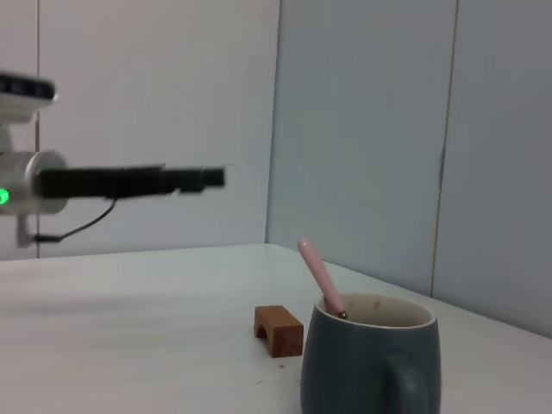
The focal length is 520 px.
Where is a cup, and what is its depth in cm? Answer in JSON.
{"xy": [373, 362], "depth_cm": 30.0}
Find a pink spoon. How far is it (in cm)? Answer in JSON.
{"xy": [326, 284], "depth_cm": 35.7}
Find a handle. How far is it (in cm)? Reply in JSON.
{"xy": [412, 388], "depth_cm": 27.8}
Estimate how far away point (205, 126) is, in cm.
92.0
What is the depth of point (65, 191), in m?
0.472
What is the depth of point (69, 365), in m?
0.432
